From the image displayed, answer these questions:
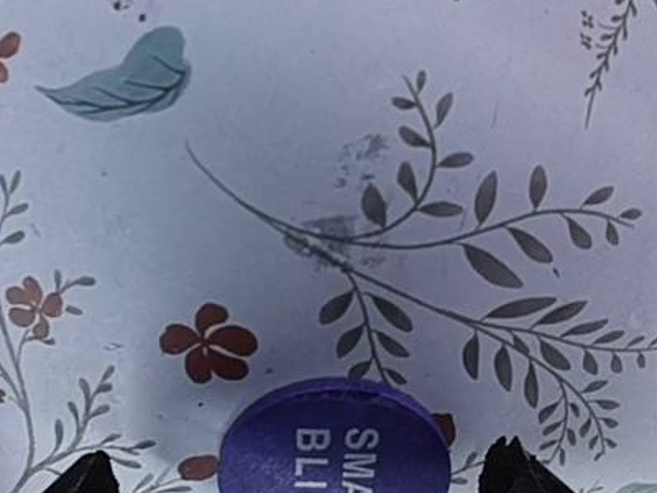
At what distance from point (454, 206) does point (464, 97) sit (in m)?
0.018

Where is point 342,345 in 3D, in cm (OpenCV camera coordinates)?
(0.3, 1.8, 10.1)

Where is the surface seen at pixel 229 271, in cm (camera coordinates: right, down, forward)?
(-1.7, 0.5, 9.7)

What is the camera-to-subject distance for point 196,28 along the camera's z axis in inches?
3.36

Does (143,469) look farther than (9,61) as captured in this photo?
Yes

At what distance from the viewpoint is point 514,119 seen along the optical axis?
0.295 feet

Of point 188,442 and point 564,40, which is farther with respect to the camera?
point 188,442

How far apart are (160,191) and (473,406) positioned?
71 millimetres

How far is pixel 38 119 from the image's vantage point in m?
0.089

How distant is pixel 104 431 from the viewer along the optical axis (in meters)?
0.106

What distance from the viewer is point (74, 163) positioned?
0.091m

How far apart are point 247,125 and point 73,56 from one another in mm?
34

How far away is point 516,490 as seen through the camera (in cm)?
8.5

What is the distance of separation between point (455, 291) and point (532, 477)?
35 mm

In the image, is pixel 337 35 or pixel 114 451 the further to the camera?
pixel 114 451

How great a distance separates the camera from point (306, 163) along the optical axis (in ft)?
0.301

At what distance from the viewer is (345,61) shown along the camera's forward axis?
8.7 cm

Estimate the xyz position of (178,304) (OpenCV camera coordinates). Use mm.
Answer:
(-27, 11, 98)

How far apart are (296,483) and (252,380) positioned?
2.4 centimetres

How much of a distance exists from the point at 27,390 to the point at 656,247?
130 millimetres

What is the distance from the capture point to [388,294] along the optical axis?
0.098 metres
